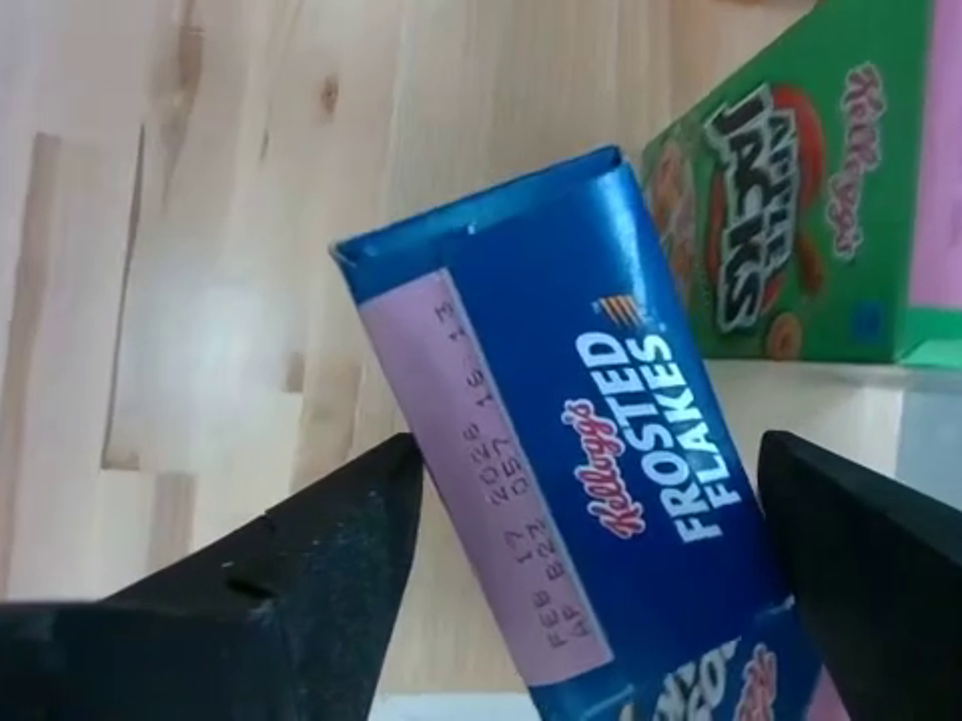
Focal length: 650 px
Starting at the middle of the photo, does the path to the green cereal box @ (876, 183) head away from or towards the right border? Towards.
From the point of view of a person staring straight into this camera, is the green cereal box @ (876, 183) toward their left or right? Left.
